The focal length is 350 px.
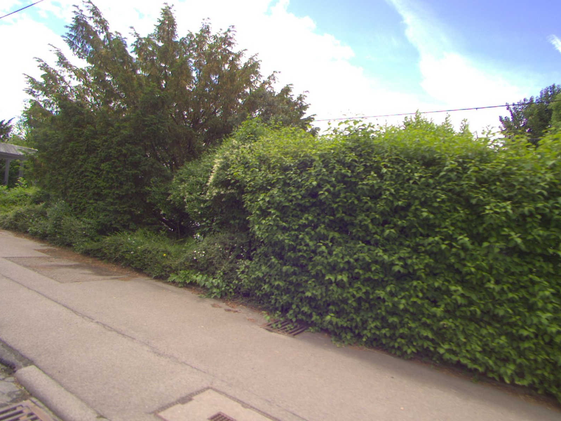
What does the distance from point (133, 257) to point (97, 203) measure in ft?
5.76

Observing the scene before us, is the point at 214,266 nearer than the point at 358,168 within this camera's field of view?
No

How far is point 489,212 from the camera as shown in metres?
3.50

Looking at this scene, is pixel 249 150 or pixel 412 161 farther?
pixel 249 150

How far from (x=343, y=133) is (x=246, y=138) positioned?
2.26m

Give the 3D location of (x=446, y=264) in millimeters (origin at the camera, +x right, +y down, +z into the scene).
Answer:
(1824, 564, 3689)

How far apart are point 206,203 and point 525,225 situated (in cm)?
532

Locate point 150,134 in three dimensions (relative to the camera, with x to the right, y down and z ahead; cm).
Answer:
(-269, -152, 742)

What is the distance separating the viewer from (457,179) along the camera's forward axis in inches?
140

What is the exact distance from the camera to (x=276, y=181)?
15.5ft

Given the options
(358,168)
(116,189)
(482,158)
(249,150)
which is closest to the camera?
(482,158)

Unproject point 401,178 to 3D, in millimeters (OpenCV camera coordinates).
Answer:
(1376, -350, 3857)

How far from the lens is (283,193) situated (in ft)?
15.5

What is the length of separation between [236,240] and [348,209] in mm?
2462

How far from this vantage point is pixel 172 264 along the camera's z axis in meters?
6.41

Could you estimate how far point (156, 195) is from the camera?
7551mm

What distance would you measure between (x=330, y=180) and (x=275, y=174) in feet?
3.63

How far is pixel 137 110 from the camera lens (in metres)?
7.49

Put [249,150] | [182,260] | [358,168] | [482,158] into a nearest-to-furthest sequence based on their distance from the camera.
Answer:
[482,158]
[358,168]
[249,150]
[182,260]

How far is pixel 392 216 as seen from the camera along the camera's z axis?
398 centimetres

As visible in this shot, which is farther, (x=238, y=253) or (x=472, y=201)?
(x=238, y=253)

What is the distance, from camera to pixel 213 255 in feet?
19.4

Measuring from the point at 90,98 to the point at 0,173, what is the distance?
11.1 m
